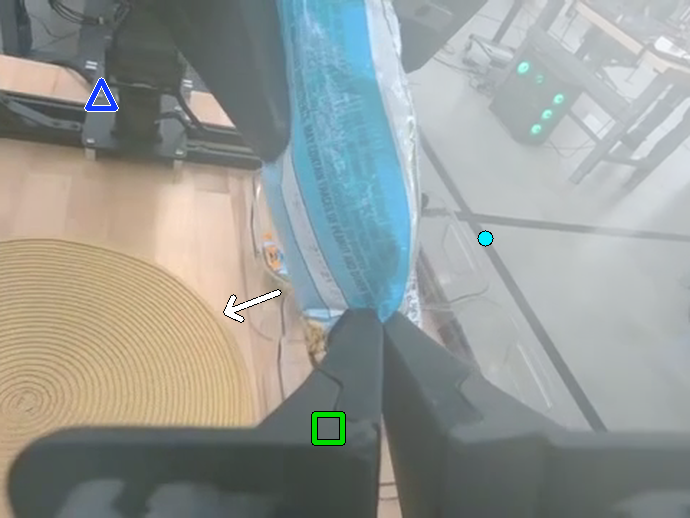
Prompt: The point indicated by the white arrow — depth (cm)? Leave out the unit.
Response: 49.4

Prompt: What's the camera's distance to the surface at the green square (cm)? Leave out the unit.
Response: 5.8

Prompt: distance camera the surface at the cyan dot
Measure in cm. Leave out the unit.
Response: 246.1

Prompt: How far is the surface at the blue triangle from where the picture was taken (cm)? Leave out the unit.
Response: 61.0

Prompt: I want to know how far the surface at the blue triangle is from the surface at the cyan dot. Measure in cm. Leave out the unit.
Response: 213.5

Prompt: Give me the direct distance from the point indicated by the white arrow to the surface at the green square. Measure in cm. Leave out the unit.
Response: 45.5

